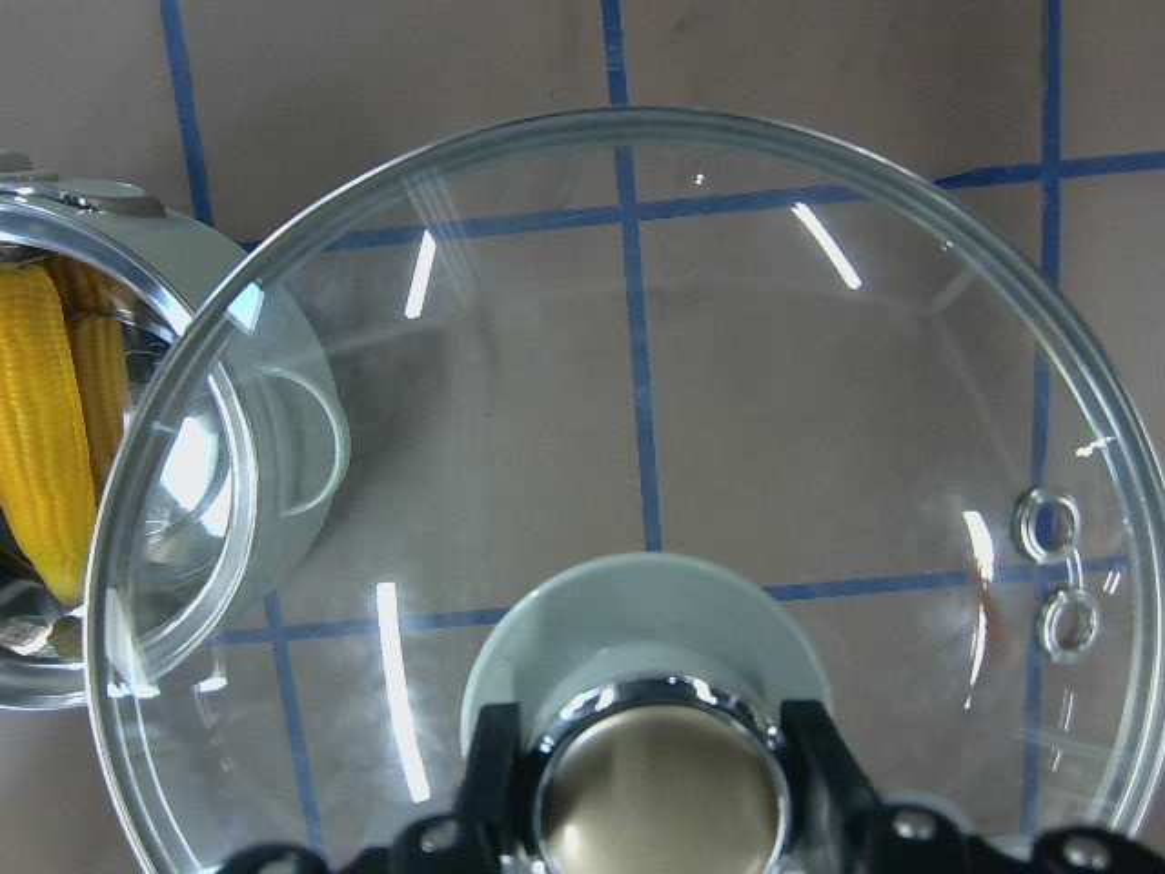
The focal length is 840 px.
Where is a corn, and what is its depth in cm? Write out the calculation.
Position in the image: (46, 477)
Edges: (47, 275), (47, 583)
Apparent size = 583 − 275 = 308 px
Actual size ≈ 15.9 cm
Depth = focal length × actual size / apparent size = 840 × 15.9 / 308 = 43.4 cm
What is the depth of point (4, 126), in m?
0.475
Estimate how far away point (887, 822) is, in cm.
11.1
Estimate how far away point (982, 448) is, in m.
0.470
